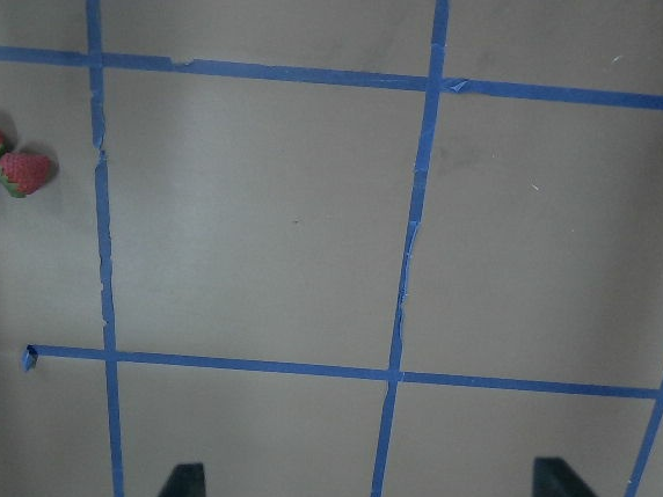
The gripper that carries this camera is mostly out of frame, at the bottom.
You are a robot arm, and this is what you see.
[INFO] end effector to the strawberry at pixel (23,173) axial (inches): 9.3
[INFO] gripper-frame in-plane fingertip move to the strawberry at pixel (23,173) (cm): 23.1 to the left / 11.0 up
